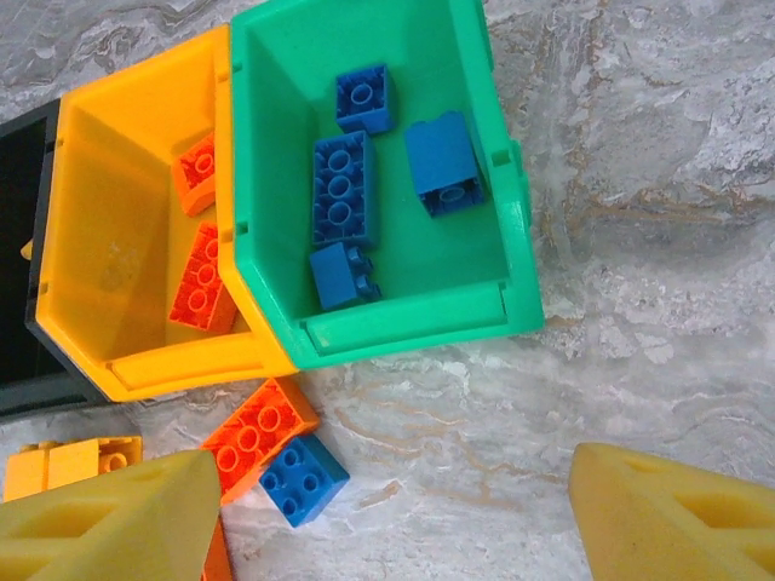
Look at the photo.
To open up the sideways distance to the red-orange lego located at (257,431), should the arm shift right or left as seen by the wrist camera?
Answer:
right
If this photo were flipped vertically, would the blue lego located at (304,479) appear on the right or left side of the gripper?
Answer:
left
